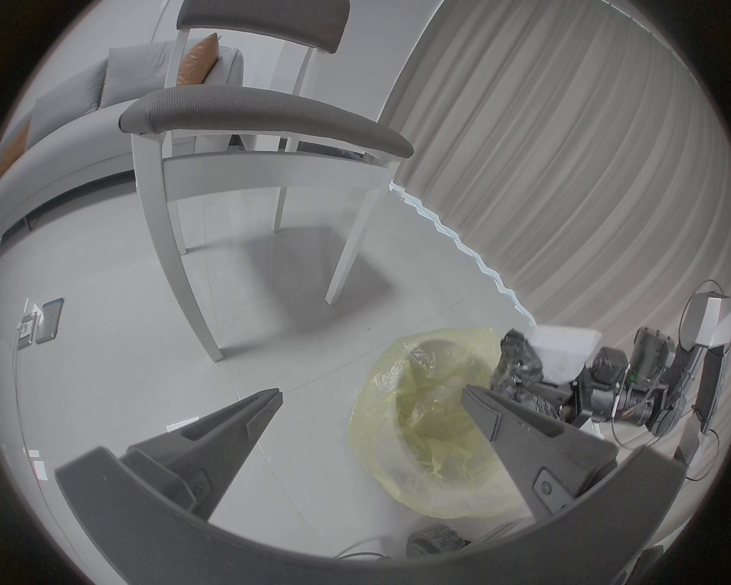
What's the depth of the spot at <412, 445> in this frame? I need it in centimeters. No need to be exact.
around 19 centimetres
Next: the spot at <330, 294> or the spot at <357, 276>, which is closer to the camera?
the spot at <330, 294>
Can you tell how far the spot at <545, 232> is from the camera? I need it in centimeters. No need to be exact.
around 93 centimetres
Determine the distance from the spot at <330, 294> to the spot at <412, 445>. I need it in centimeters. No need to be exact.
around 42 centimetres
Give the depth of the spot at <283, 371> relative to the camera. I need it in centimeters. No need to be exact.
around 40 centimetres
